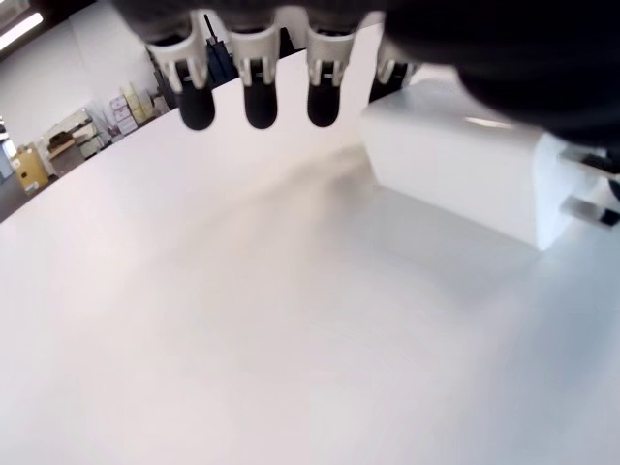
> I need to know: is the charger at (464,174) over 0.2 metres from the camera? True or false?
false
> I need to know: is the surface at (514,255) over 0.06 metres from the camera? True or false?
true
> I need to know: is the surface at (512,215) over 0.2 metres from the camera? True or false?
false
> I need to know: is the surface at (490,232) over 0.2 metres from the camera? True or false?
false
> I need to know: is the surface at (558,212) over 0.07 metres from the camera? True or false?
true
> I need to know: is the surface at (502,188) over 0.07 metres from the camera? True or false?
true
